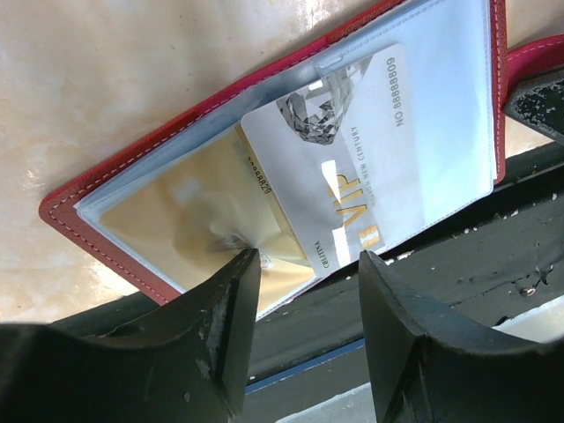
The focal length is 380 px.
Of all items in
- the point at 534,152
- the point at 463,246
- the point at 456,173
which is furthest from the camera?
the point at 463,246

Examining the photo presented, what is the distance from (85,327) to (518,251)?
233 mm

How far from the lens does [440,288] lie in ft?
0.721

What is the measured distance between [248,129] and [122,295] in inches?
3.52

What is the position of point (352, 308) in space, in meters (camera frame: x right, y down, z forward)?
(0.039, 0.053, 0.206)

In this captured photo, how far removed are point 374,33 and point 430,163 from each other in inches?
2.26

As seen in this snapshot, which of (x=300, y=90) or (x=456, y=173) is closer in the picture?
(x=300, y=90)

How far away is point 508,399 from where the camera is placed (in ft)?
0.128

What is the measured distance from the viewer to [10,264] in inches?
5.24

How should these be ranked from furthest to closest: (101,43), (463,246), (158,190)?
(463,246) → (158,190) → (101,43)

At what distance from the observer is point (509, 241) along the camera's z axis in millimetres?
210

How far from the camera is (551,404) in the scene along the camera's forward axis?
32 mm

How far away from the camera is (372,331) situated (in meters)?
0.103

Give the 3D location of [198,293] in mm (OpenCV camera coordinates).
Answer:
(-21, 21, 98)

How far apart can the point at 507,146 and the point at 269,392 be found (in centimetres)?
18.7

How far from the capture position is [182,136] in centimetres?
11.6

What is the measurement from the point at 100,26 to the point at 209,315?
0.076m

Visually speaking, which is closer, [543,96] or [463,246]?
[543,96]

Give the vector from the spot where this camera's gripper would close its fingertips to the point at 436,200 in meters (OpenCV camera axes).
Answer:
(0.057, -0.024, 0.010)

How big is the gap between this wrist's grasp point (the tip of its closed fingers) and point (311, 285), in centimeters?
2.5

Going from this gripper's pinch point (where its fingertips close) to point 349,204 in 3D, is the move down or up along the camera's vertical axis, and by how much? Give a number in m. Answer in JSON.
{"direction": "up", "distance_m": 0.022}

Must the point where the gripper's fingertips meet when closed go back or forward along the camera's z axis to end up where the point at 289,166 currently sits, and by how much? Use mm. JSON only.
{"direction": "back", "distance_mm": 23}

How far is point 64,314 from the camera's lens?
0.504 ft

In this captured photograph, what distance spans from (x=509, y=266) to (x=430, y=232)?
7.6 cm

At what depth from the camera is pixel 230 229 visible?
139mm

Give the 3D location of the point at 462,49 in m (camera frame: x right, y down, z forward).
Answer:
(0.059, -0.053, 0.120)

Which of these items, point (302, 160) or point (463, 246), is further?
point (463, 246)
